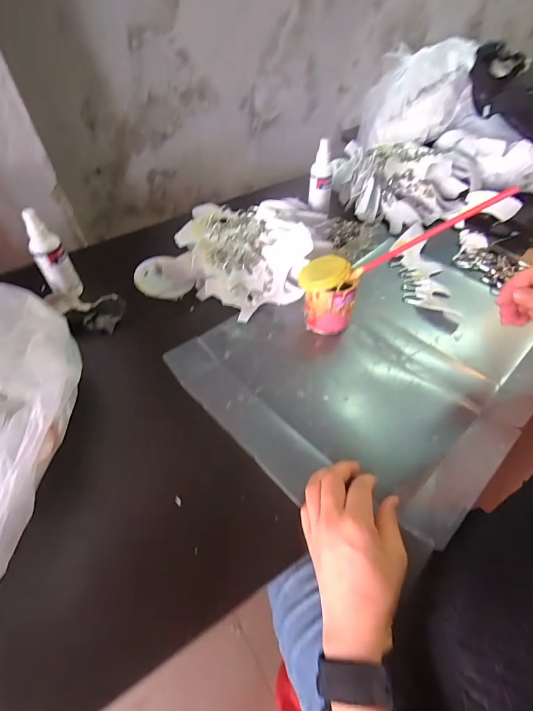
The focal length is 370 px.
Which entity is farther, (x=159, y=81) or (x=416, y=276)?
(x=159, y=81)

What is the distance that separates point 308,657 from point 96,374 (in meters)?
0.44

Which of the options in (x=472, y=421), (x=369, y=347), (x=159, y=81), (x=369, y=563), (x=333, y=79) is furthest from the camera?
(x=333, y=79)

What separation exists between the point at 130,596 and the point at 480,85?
1096 mm

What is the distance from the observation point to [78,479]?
1.743ft

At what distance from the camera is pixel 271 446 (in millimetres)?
400

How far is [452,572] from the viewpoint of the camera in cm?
27.7

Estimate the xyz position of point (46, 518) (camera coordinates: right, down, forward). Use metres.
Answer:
(-0.299, 0.221, 0.500)

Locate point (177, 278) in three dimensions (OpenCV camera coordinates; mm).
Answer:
(-130, -113, 538)

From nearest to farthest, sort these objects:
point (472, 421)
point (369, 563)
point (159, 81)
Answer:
point (369, 563), point (472, 421), point (159, 81)

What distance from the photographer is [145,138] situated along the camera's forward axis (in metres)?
0.70

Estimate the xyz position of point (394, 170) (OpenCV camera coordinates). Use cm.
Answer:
(22.7, -32.9, 65.7)

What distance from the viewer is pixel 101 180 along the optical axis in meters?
0.71

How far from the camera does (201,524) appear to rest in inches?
22.42

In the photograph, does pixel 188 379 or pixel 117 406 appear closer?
pixel 188 379

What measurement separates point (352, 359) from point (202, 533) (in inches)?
13.82

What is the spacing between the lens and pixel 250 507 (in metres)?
0.59

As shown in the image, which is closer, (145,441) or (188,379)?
(188,379)

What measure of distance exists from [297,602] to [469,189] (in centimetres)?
74.6

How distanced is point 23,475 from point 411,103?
95.2 cm

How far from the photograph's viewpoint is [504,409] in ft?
1.36

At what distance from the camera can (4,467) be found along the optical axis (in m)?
0.30
